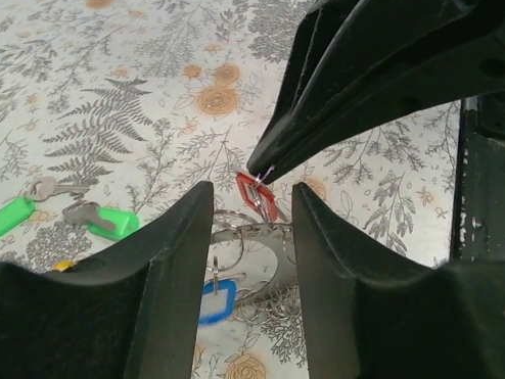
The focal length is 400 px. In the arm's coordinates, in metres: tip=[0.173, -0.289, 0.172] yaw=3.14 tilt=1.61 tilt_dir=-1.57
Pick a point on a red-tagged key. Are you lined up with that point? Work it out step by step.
Red-tagged key: pixel (259, 197)
Going straight down, the gripper lands at: (260, 324)
Gap right in the picture ≈ 0.002 m
Gap up in the picture ≈ 0.018 m
Picture right, in the arm's axes = (cos(yaw), sin(yaw)) = (cos(3.14), sin(3.14)) = (-1.000, 0.002)
Picture up, in the arm's axes = (-sin(yaw), cos(yaw)) = (-0.002, -1.000)
Move = gap right × picture right + gap up × picture up = 0.002 × (-1.000, 0.002) + 0.018 × (-0.002, -1.000) = (-0.002, -0.018) m
Goal = tip + move = (0.173, -0.289) + (-0.002, -0.018) = (0.171, -0.307) m
Distance to move = √((-0.002)² + (-0.018)²) = 0.018 m
Lined up (within 0.02 m)? 0.018 < 0.02, so yes
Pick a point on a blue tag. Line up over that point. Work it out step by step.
Blue tag: pixel (218, 306)
Going straight down, the gripper lands at: (260, 324)
Gap right in the picture ≈ -0.029 m
Gap up in the picture ≈ 0.011 m
Picture right, in the arm's axes = (cos(yaw), sin(yaw)) = (cos(3.14), sin(3.14)) = (-1.000, 0.002)
Picture up, in the arm's axes = (-sin(yaw), cos(yaw)) = (-0.002, -1.000)
Move = gap right × picture right + gap up × picture up = -0.029 × (-1.000, 0.002) + 0.011 × (-0.002, -1.000) = (0.029, -0.011) m
Goal = tip + move = (0.173, -0.289) + (0.029, -0.011) = (0.202, -0.300) m
Distance to move = √(0.029² + (-0.011)²) = 0.031 m
Lined up already (within 0.02 m)? 0.031 ≥ 0.02, so no
